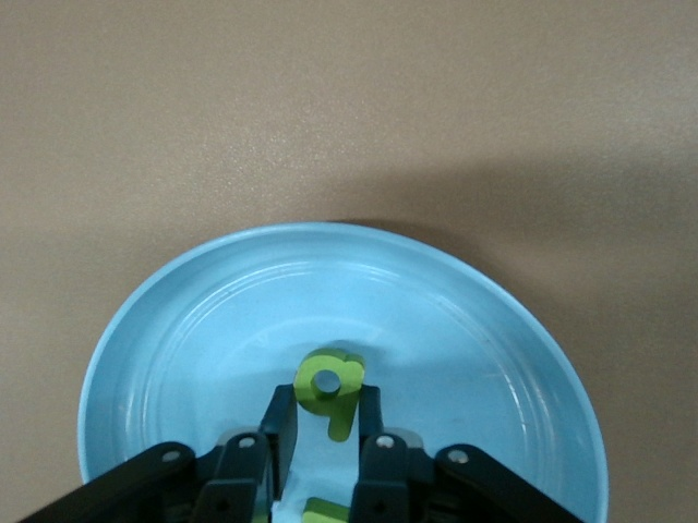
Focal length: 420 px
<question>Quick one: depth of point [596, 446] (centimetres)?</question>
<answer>That's 13.8cm.</answer>
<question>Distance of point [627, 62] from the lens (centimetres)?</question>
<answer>Point [627, 62] sits about 14.0cm away.</answer>
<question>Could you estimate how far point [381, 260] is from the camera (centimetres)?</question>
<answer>It's 15.3cm away.</answer>
